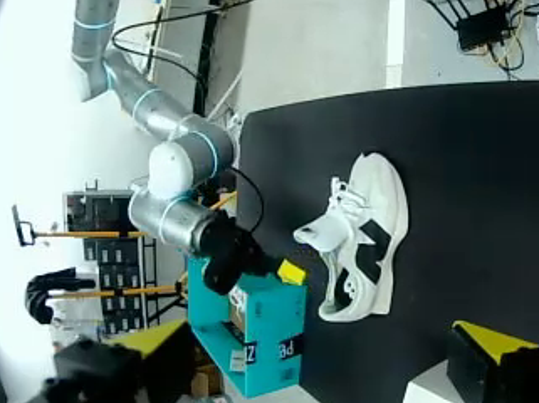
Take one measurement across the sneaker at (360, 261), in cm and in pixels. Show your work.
Real size ~ 23.1 cm
Opposite edges: (342, 182), (372, 313)
Size in pixels = sqrt((372 - 342)**2 + (313 - 182)**2) = 134 px
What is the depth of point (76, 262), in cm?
285.5
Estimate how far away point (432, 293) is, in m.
0.535
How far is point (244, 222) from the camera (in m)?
1.044
